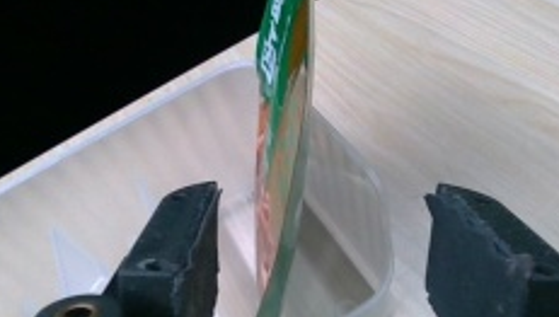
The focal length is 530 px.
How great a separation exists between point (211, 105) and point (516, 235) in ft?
0.757

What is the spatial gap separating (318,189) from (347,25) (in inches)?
7.59

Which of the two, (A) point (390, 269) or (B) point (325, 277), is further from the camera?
(B) point (325, 277)

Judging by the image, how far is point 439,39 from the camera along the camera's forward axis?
40.2cm

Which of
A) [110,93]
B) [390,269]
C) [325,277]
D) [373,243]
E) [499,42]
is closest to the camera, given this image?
[390,269]

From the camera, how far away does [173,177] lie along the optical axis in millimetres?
309

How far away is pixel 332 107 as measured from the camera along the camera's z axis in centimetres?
38.4

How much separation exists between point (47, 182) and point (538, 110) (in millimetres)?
294

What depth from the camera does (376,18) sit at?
44.0 cm

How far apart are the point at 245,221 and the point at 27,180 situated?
128 mm

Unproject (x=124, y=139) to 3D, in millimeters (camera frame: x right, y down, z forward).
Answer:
(-83, -10, 282)

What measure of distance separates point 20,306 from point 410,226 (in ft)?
0.777

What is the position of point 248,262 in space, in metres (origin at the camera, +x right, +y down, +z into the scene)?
(-0.019, 0.062, 0.310)

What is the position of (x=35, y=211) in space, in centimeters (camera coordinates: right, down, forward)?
(-13.2, 2.9, 28.1)

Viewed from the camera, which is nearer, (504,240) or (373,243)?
(504,240)

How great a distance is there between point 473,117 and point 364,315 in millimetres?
175

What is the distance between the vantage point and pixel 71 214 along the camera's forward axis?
0.957ft

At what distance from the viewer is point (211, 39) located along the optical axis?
40.76 inches

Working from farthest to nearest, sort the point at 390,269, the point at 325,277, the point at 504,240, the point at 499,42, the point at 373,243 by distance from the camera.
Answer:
the point at 499,42 → the point at 325,277 → the point at 373,243 → the point at 390,269 → the point at 504,240

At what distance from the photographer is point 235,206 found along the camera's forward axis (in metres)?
0.339

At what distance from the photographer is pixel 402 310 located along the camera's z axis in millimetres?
268

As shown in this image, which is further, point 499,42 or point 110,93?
point 110,93

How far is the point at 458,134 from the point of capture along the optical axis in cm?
33.6
